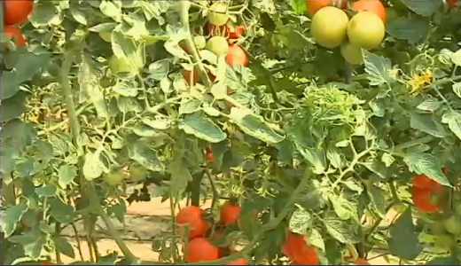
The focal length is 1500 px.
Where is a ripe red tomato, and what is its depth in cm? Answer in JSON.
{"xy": [201, 251], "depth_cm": 256.5}
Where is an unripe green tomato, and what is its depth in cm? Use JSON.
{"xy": [329, 27], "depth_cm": 268.8}
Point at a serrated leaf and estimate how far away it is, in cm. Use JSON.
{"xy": [254, 126], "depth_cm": 246.2}
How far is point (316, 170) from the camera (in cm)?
240.1
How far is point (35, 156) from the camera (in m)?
2.51
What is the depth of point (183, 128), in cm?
242.9
